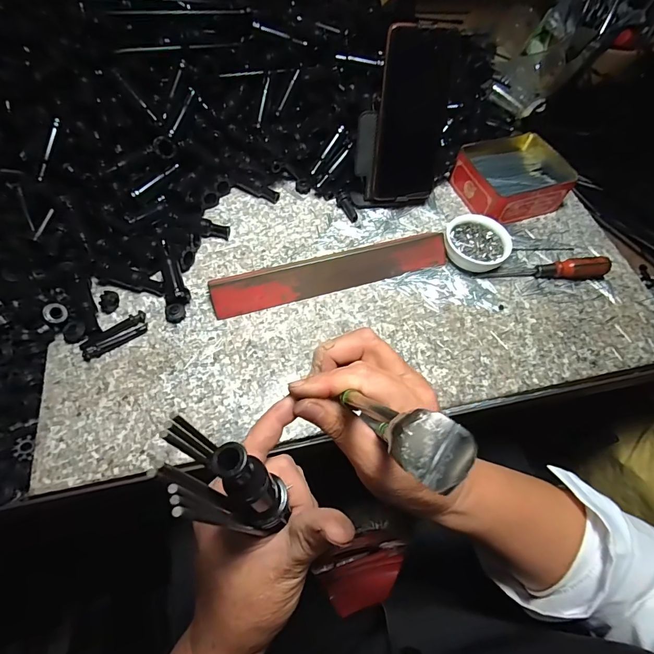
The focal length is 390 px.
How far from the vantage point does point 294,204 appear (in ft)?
1.593

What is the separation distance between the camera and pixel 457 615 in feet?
0.920

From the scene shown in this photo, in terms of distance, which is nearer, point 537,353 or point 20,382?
point 20,382

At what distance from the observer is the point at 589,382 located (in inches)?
15.72

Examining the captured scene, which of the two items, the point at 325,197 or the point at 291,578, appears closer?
the point at 291,578

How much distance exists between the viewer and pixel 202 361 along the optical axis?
1.198ft

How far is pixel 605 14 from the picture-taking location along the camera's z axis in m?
0.572

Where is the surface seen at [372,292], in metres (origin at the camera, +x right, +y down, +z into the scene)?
(0.049, -0.037, 0.422)

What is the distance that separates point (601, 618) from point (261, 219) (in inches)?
18.43

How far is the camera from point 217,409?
34.3 centimetres

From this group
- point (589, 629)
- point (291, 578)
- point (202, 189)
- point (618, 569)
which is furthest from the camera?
point (202, 189)

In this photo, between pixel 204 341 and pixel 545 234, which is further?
pixel 545 234

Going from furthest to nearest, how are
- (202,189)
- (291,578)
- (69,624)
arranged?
(69,624) > (202,189) > (291,578)

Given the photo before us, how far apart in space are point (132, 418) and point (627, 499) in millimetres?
697

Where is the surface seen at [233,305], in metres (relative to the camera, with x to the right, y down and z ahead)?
(-0.094, -0.021, 0.390)

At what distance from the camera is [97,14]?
0.450 m

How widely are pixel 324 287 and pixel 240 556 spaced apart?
0.909ft

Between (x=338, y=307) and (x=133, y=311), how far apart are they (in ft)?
0.676

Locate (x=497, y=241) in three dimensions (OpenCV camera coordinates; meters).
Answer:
(0.198, -0.099, 0.454)

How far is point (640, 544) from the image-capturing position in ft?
0.854

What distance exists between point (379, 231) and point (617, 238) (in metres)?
0.349

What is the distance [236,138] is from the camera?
467 mm

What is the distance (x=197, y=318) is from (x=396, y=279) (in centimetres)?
21.6
